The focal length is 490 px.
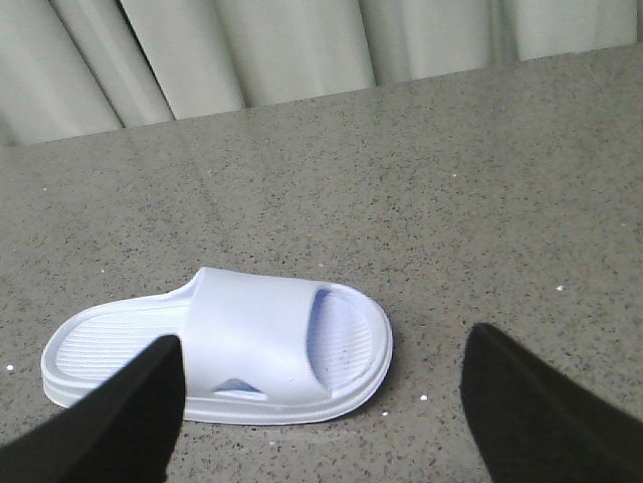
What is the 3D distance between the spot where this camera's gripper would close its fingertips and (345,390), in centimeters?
17.0

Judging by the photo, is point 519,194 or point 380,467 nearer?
point 380,467

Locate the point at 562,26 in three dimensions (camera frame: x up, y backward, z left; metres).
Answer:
(0.222, -0.541, -0.258)

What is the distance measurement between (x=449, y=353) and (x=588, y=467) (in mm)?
250

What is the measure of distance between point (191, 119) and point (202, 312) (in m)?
0.405

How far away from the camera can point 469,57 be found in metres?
0.568

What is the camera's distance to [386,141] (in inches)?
19.85

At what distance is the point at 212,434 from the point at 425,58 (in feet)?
1.508

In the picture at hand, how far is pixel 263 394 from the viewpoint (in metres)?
0.286

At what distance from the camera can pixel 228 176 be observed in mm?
519

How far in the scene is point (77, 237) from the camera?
0.491m

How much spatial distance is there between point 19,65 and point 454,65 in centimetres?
52.9

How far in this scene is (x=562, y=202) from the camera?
1.268ft

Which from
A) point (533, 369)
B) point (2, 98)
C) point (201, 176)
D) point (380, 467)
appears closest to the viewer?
point (533, 369)

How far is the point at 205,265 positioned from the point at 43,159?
0.363m

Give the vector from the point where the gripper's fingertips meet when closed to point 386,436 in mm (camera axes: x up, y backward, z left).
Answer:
(-83, -161, -34)

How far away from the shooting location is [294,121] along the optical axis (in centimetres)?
57.9

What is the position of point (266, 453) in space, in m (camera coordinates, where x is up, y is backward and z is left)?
(-0.128, -0.286, 0.034)

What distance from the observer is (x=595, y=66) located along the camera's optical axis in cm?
52.7

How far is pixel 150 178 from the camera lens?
1.802 ft

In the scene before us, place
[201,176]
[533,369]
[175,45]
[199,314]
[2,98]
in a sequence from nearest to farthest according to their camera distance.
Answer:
[533,369]
[199,314]
[201,176]
[175,45]
[2,98]

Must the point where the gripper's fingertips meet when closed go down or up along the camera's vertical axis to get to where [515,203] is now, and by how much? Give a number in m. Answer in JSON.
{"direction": "up", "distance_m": 0.054}

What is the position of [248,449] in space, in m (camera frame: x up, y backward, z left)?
(-0.128, -0.290, 0.045)

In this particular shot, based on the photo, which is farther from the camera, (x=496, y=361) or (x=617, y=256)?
(x=617, y=256)

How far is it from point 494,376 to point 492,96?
48.4 centimetres

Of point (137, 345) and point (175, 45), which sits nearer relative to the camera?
point (137, 345)

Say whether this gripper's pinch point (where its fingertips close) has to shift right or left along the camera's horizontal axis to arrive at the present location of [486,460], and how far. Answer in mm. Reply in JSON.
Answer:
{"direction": "right", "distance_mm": 33}
